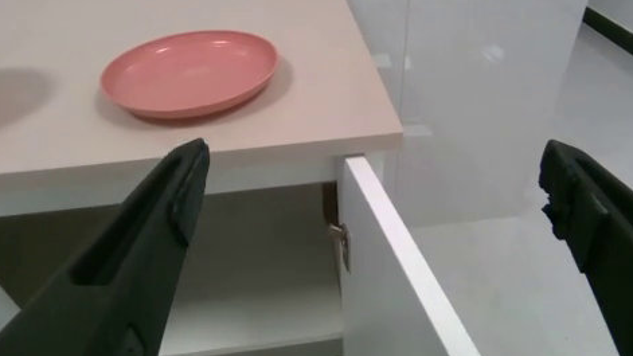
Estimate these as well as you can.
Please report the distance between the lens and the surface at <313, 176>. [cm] 39.5
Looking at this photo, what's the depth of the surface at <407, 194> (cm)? 125.5
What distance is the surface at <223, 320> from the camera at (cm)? 64.7
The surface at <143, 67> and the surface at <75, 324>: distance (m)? 0.442
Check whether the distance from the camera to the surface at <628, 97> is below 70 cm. no
